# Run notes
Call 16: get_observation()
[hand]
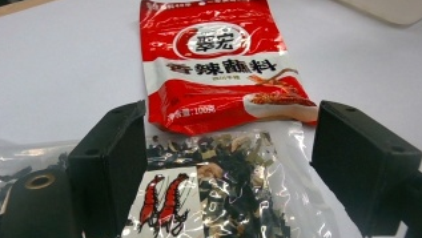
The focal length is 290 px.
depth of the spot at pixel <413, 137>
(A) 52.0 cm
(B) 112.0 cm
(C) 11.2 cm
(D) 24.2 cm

(D) 24.2 cm

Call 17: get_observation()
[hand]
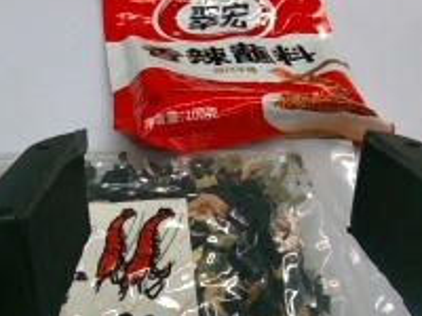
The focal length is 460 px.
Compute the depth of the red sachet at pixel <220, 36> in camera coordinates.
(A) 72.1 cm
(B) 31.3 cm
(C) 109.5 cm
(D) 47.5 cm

(B) 31.3 cm

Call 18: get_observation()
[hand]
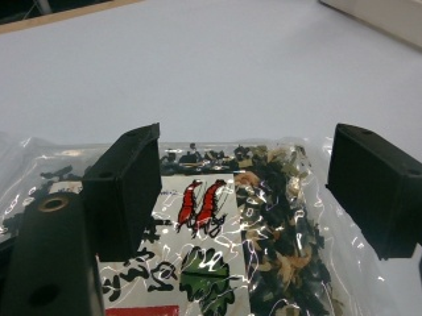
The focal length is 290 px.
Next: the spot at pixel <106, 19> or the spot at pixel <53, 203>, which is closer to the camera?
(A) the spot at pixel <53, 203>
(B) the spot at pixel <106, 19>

(A) the spot at pixel <53, 203>

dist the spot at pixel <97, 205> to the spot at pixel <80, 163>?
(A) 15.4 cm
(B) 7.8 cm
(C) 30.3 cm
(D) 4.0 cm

(A) 15.4 cm

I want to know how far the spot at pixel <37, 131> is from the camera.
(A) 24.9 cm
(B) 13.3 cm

(A) 24.9 cm

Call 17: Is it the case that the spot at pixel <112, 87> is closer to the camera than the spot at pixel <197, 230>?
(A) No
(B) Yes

(A) No

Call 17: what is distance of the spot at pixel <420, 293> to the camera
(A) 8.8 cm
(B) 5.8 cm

(A) 8.8 cm

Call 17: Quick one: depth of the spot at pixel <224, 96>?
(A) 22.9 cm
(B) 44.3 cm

(A) 22.9 cm

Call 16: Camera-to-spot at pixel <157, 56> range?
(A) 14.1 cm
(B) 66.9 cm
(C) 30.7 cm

(C) 30.7 cm

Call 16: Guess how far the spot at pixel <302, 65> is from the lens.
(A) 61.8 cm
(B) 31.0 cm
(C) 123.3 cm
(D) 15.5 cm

(B) 31.0 cm

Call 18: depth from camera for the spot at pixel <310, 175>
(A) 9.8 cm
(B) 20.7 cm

(B) 20.7 cm

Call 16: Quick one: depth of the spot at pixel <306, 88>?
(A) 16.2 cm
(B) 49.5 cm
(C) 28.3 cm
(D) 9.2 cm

(C) 28.3 cm

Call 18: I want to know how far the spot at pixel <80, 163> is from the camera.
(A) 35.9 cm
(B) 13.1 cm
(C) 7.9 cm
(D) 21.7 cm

(D) 21.7 cm

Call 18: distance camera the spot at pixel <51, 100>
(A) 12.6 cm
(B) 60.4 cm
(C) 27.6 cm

(C) 27.6 cm

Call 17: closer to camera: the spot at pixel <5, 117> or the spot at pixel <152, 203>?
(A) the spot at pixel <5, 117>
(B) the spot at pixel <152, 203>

(B) the spot at pixel <152, 203>

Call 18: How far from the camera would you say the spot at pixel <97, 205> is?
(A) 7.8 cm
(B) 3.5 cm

(A) 7.8 cm

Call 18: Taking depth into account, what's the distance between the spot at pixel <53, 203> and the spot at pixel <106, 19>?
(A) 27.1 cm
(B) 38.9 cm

(B) 38.9 cm

